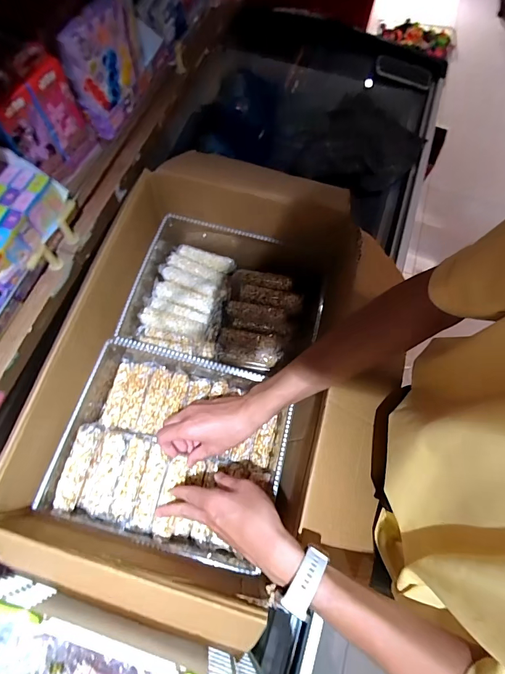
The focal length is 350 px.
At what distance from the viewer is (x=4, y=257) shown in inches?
16.10

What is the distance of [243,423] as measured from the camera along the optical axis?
0.420 metres

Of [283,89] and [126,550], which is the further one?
[283,89]

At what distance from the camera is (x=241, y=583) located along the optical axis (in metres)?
0.391

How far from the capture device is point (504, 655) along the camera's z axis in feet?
0.767

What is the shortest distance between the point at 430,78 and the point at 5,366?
134.2cm

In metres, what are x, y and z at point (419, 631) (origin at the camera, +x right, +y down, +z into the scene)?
(0.142, 0.251, 0.294)

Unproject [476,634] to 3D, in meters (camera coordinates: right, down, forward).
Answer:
(0.164, 0.218, 0.255)

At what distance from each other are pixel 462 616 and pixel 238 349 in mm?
470

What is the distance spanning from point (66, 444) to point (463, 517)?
1.562 ft

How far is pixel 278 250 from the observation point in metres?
0.631

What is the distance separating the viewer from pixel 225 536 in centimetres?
36.7

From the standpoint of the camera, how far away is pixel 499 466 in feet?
0.874

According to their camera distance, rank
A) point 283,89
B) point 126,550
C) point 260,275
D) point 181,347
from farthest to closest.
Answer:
point 283,89 → point 260,275 → point 181,347 → point 126,550

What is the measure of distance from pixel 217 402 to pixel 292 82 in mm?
1353

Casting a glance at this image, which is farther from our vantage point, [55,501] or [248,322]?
[248,322]

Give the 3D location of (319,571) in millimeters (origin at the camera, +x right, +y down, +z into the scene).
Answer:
(61, 213, 312)

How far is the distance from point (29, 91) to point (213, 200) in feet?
0.880

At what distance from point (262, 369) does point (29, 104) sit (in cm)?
51.9

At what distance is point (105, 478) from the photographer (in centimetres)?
45.9

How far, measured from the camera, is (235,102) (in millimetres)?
1174

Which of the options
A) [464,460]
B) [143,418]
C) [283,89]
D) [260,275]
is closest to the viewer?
[464,460]

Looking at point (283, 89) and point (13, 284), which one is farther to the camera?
point (283, 89)
